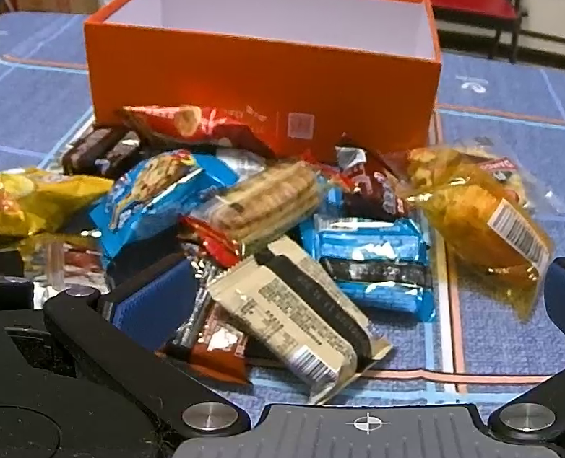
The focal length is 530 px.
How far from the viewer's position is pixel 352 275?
0.314 m

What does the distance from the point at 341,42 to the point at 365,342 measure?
1.147ft

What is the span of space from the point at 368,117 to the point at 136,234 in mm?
198

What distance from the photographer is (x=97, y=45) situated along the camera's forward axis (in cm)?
40.3

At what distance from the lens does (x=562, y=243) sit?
37.4 centimetres

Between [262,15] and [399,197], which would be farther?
[262,15]

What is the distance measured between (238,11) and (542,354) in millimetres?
435

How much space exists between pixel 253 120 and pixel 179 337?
20.0 centimetres

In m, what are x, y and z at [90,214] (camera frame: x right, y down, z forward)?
(-0.135, -0.006, 0.364)

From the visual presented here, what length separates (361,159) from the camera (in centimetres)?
37.1

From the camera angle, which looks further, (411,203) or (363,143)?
(363,143)

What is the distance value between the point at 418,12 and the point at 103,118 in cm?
32.2

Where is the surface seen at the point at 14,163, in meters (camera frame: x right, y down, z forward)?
(-0.235, -0.047, 0.427)

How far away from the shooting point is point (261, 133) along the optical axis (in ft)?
1.408

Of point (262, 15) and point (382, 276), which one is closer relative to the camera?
point (382, 276)

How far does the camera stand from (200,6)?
534 mm

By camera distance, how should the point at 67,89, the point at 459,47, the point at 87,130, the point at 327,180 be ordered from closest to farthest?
1. the point at 327,180
2. the point at 87,130
3. the point at 67,89
4. the point at 459,47

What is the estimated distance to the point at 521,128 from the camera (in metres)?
0.500

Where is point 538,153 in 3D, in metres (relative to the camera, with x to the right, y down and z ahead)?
(0.242, -0.067, 0.468)

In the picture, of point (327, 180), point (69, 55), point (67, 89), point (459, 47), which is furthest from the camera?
point (459, 47)

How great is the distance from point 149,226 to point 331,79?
6.78 inches

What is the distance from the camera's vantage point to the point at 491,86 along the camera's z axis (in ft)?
1.849

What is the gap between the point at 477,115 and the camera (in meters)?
0.512
